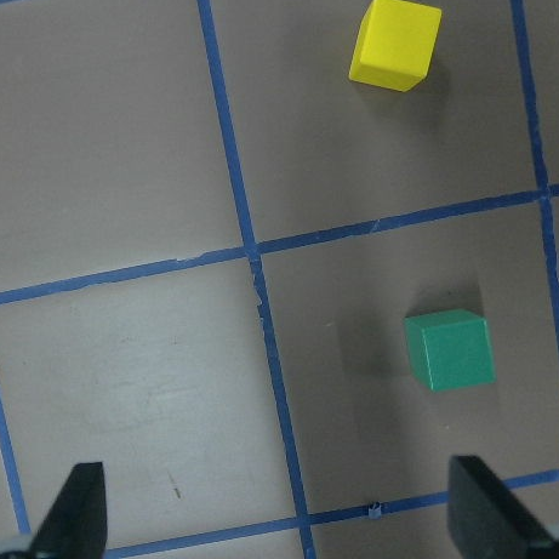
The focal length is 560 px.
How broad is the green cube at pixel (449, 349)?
roughly 6 centimetres
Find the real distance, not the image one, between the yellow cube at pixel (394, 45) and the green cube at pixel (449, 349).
roughly 23 centimetres
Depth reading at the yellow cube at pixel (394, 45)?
roughly 40 centimetres
